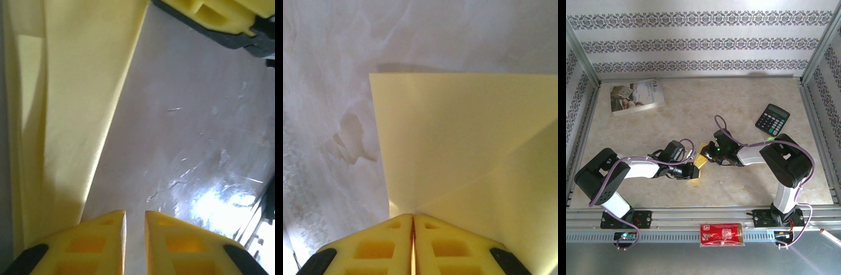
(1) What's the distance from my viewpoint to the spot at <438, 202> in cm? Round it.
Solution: 8 cm.
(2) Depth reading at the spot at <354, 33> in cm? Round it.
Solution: 9 cm.
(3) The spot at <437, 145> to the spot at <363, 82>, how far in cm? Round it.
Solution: 4 cm.
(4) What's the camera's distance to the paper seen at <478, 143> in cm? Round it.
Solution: 6 cm.
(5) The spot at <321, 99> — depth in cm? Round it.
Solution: 13 cm.
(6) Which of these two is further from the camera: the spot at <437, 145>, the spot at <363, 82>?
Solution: The spot at <363, 82>.
